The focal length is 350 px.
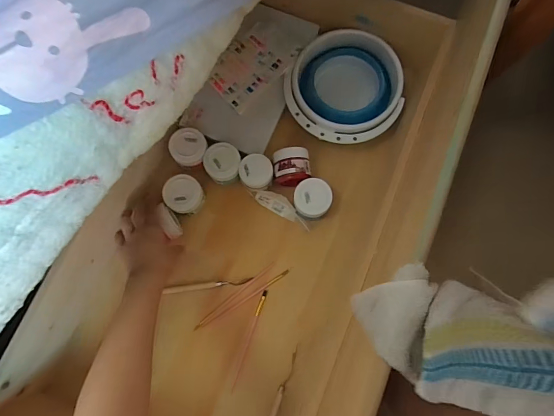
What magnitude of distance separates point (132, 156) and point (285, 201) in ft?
1.03

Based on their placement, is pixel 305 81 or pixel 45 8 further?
pixel 305 81

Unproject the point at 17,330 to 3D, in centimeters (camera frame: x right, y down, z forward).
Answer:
(-34.2, 16.1, 46.5)

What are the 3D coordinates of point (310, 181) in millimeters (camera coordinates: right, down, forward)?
(54, -44, 570)

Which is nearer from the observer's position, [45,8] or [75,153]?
[45,8]

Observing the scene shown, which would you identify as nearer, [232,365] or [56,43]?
[56,43]

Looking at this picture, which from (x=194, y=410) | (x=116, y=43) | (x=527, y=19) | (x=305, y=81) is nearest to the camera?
(x=116, y=43)

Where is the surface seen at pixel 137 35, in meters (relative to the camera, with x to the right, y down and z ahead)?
(-0.113, -0.140, 0.284)

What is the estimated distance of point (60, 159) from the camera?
286mm

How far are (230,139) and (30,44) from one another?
387 millimetres

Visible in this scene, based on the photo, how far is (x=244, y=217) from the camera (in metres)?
0.63

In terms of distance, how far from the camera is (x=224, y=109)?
0.62m

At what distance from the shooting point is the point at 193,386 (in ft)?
1.85

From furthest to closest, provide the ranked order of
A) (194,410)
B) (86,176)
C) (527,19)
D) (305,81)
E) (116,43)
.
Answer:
1. (305,81)
2. (194,410)
3. (527,19)
4. (86,176)
5. (116,43)

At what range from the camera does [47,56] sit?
24.7 cm

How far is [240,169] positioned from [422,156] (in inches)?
11.01

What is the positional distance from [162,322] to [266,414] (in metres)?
0.22

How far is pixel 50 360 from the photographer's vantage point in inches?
21.49

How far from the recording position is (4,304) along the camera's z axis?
0.32m

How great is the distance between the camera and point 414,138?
0.51 metres

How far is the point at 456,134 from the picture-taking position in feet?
1.18

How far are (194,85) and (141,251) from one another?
0.848 ft

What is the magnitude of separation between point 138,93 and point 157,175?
0.30 m
